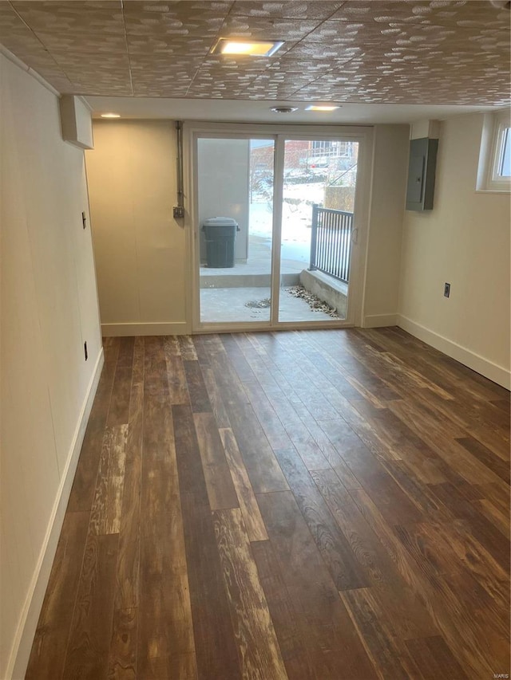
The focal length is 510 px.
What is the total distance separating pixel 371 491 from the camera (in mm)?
2578

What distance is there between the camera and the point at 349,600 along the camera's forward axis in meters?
1.91

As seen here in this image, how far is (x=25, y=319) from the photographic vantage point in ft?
6.38

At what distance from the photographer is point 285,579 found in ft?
6.57

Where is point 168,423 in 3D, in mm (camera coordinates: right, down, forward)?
(-568, 545, 3318)

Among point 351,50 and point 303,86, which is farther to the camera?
point 303,86

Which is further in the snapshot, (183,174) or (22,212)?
(183,174)

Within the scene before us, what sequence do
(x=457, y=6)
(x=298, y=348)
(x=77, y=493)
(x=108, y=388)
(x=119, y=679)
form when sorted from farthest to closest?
(x=298, y=348) → (x=108, y=388) → (x=77, y=493) → (x=119, y=679) → (x=457, y=6)

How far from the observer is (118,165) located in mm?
4781

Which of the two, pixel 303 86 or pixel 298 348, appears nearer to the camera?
pixel 303 86

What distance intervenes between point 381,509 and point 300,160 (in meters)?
3.78

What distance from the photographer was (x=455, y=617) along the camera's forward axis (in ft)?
6.04

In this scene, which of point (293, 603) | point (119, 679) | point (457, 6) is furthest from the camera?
point (293, 603)

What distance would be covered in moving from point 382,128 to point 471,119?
3.60 feet

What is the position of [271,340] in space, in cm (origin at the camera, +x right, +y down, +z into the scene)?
(16, 1, 513)

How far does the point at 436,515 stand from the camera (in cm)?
240

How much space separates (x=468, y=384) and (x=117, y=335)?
3325 mm

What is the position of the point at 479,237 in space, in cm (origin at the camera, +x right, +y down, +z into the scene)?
(182, -83, 416)

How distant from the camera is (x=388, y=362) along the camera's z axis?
450 centimetres

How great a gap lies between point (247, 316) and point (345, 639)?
3.97m

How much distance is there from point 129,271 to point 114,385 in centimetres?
153

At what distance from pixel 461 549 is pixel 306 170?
4026mm

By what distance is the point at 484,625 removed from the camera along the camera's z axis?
1.81 metres
